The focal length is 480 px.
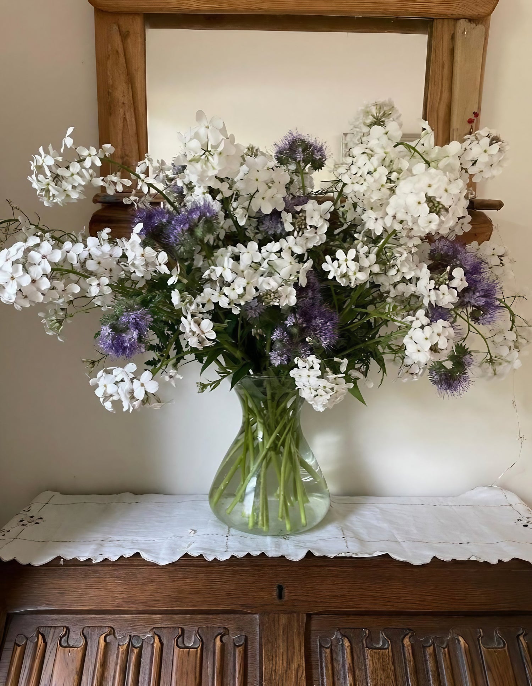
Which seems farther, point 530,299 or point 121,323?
point 530,299

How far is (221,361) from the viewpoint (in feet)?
3.47

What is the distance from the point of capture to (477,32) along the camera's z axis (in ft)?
2.96

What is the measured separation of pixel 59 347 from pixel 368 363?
0.63 meters

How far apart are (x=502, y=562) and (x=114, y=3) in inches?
45.9

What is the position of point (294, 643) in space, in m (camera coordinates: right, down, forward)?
(0.04, 0.42, 0.69)

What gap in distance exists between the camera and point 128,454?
3.40ft

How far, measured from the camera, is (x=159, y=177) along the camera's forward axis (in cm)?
69

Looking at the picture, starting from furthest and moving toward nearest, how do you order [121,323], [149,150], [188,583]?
[149,150], [188,583], [121,323]

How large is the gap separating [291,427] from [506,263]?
437mm

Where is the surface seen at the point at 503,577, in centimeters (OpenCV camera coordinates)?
(37, 37, 76)

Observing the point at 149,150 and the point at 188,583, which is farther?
the point at 149,150

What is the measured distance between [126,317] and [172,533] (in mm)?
435

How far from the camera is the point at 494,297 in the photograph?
0.67m

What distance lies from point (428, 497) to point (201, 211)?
2.58 feet

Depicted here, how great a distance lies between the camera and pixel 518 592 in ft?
2.43

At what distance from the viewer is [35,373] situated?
1003mm

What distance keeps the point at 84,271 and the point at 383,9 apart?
0.73 meters

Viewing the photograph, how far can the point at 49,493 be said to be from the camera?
1.01m

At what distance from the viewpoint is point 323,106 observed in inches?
36.6

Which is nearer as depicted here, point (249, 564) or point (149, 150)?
point (249, 564)

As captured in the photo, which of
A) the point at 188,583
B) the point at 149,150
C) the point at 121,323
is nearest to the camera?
the point at 121,323

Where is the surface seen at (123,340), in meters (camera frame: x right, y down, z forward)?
(-0.18, 0.00, 0.60)
